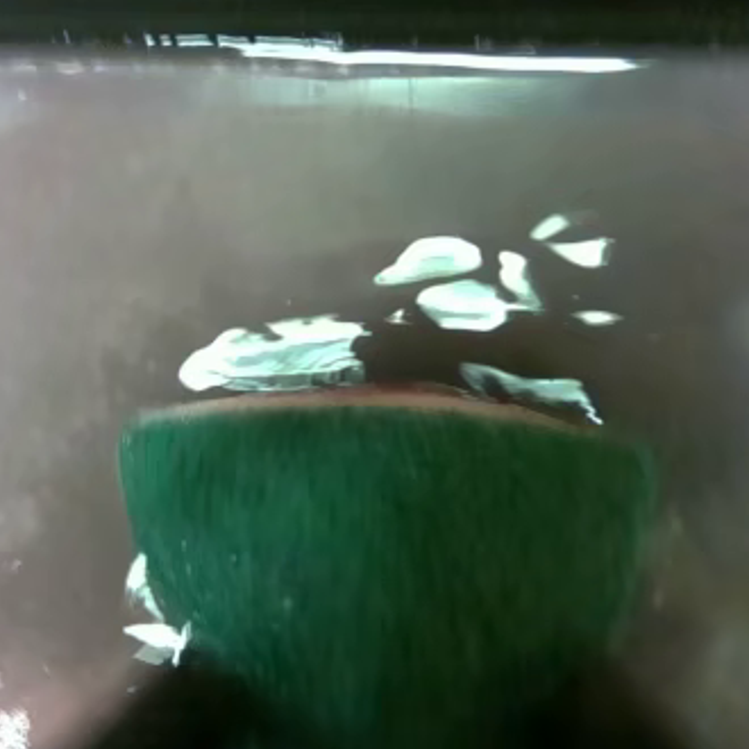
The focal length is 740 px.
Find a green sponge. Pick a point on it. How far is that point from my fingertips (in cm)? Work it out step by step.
Where the fingertips would meet: at (373, 646), depth ≈ 9.5 cm
Green sponge: at (389, 548), depth ≈ 7.5 cm
Forward = object depth - fingertip depth = 7.5 - 9.5 = -2.0 cm
Right of the fingertips ≈ 0.2 cm
Down from the fingertips ≈ -1.7 cm
Distance = √(forward² + right² + down²) = √((-2.0)² + 0.2² + (-1.7)²) = 2.6 cm
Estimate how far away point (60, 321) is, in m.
0.105
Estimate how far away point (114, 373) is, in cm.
10.4
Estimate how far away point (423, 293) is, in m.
0.102
